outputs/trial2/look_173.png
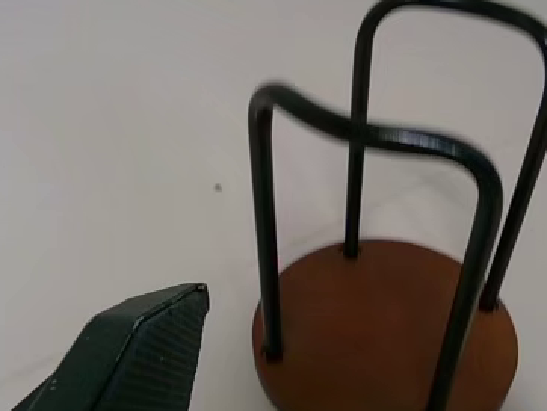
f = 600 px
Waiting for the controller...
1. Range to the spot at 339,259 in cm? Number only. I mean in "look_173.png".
26.4
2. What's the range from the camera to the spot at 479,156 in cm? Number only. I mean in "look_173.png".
12.1
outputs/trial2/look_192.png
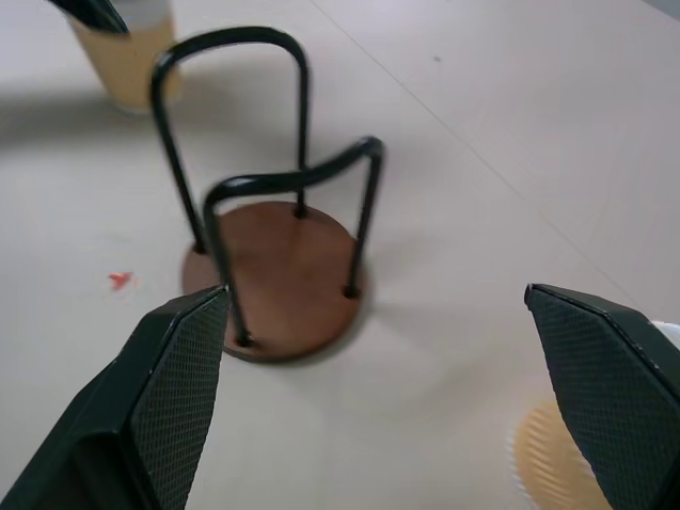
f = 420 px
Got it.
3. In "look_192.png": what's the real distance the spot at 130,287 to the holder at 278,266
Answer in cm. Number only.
8.3
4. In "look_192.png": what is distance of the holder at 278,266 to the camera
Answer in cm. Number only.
24.0
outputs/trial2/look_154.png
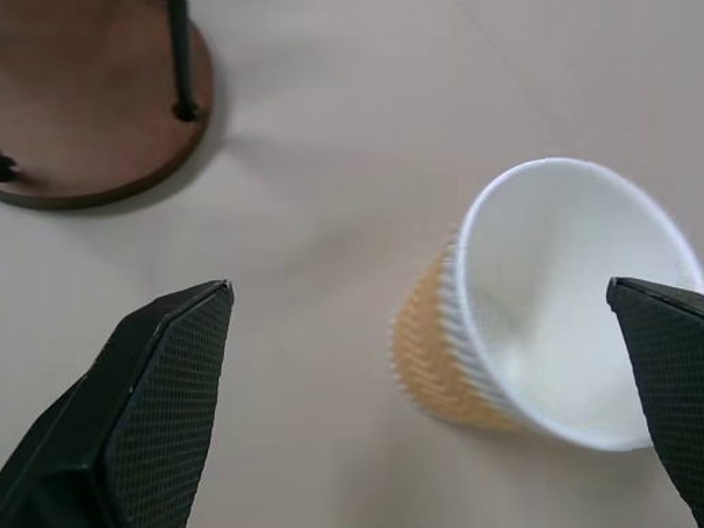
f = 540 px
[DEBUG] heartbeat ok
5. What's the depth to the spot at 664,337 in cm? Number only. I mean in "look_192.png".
7.1
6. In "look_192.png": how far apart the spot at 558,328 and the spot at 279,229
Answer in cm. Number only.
18.8
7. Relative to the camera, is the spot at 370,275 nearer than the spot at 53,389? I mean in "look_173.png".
no
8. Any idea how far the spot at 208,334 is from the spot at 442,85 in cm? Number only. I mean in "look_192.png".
35.4
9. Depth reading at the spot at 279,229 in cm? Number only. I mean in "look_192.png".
25.4
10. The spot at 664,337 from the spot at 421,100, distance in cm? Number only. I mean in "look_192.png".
32.3
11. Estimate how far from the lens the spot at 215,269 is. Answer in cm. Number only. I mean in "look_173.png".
27.0
